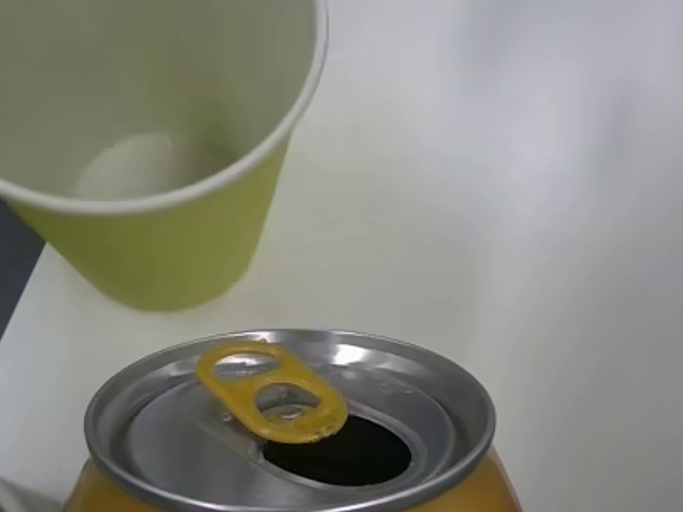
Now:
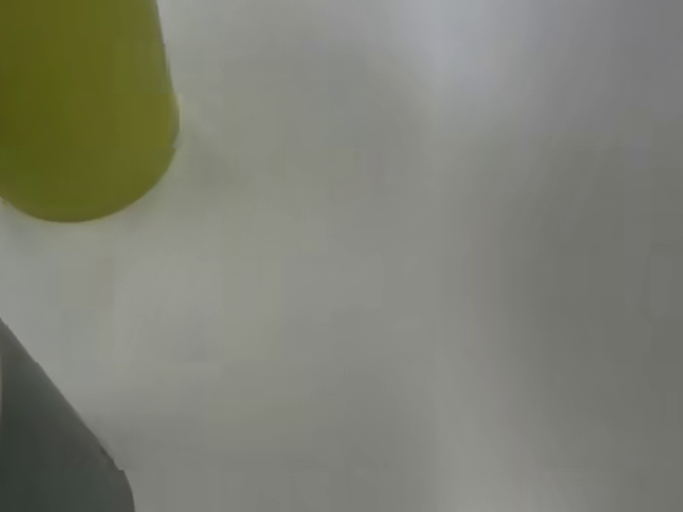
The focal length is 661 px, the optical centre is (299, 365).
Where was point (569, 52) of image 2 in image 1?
[637, 297]
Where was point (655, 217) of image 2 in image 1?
[643, 496]
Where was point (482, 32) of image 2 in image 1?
[569, 244]
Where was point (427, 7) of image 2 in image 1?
[529, 194]
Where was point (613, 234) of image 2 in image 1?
[602, 499]
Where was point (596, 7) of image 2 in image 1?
[679, 257]
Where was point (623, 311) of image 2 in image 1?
out of view
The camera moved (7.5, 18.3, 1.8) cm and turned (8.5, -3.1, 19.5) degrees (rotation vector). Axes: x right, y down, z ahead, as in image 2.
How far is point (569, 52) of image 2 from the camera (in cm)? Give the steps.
Same point in image 1: (637, 297)
Lens distortion: small
Without the rotation = (637, 297) rotated by (-8.5, 3.1, -19.5) degrees = (650, 277)
Parallax in y = 277 - 52 = 225 px
Pixels from centre = 277 - 365 = -88 px
Depth = (focal length * move down - pixels from centre * move ahead) / parallax = (661 * 18.3 - (-88) * 1.8) / 225 = (12096.3 - (-158.4)) / 225 = 12254.7 / 225 = 54.5 cm
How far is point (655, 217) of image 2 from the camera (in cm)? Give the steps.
Same point in image 1: (643, 496)
Lens distortion: small
Without the rotation = (643, 496) rotated by (-8.5, 3.1, -19.5) degrees = (743, 467)
Parallax in y = 467 - 217 = 250 px
Pixels from centre = 467 - 365 = 102 px
Depth = (focal length * move down - pixels from centre * move ahead) / parallax = (661 * 18.3 - 102 * 1.8) / 250 = (12096.3 - 183.6) / 250 = 11912.7 / 250 = 47.7 cm
